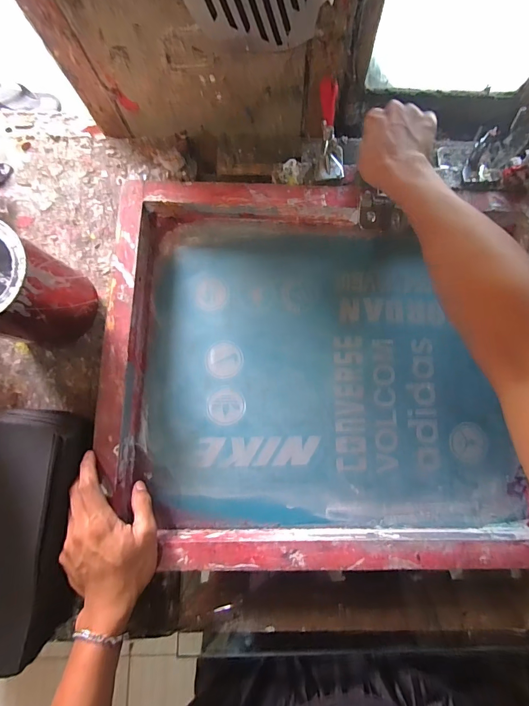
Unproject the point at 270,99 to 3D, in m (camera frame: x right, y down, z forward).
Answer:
(0.012, -0.379, 0.523)

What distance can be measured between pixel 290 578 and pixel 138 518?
26.5 centimetres

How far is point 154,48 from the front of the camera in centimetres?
46.0

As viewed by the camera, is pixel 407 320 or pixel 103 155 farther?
pixel 103 155

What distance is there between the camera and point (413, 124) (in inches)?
14.67

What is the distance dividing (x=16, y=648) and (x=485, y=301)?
535 mm

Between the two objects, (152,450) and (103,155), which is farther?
(103,155)

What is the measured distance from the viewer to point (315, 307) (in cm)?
47.4

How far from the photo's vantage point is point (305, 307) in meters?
0.47

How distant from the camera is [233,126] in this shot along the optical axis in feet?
1.90

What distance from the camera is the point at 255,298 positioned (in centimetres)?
47.9

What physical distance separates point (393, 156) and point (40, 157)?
19.12 inches

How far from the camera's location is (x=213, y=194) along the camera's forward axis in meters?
0.46

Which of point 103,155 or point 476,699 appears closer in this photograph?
point 476,699

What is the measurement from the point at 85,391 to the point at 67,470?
4.14 inches

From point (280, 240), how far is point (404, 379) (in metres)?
0.25

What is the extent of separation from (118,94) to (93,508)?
1.831ft

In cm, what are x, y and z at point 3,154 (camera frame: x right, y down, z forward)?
(-36.2, -27.8, 52.7)

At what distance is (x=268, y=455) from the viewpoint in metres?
0.45

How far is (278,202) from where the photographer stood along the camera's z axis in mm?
456

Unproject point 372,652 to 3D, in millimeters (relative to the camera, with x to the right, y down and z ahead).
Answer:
(132, 361, 426)
